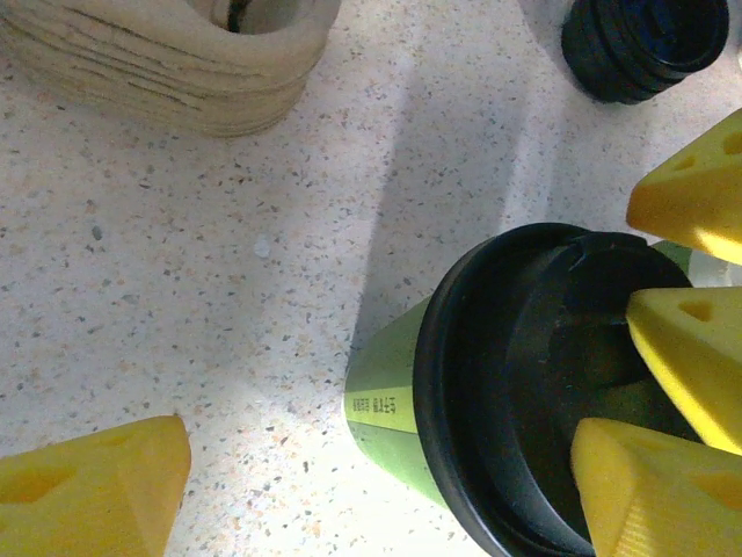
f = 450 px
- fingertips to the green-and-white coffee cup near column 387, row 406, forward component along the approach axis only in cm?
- 3.6cm.
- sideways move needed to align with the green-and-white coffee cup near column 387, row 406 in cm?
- Right: 0.3cm.
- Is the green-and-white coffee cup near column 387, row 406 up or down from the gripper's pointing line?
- Down.
